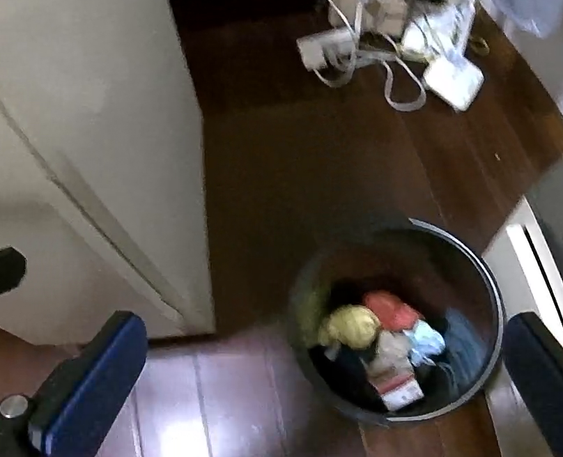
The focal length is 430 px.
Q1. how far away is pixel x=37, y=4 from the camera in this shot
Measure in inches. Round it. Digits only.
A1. 9

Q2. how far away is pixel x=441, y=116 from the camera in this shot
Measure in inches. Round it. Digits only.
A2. 34

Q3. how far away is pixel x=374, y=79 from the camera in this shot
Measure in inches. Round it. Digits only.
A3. 36

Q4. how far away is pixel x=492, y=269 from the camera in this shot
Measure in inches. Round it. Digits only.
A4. 18

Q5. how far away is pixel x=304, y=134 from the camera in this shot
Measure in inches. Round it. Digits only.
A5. 34

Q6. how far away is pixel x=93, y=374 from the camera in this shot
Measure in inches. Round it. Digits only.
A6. 3

